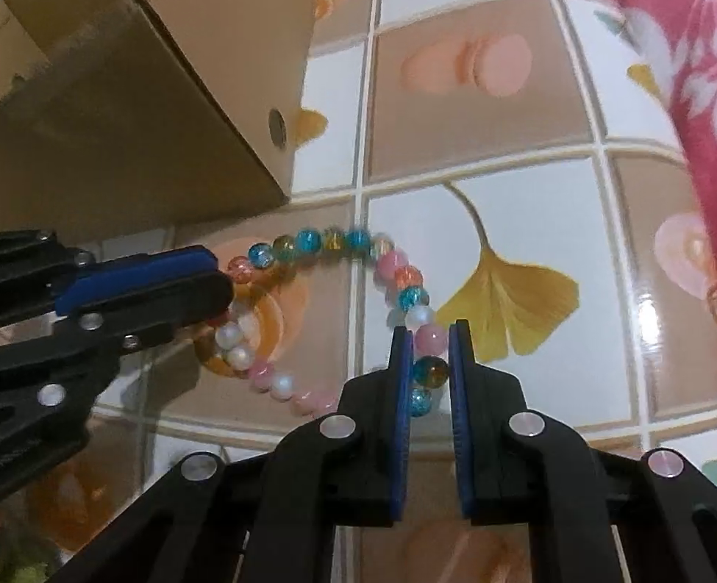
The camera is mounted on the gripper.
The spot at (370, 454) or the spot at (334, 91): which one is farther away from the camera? the spot at (334, 91)
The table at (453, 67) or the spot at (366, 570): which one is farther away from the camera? the table at (453, 67)
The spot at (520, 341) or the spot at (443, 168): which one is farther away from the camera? the spot at (443, 168)
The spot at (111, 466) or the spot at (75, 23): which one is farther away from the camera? the spot at (75, 23)
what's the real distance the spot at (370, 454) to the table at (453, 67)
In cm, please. 16.6 cm
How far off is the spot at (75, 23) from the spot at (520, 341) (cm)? 42.5 cm
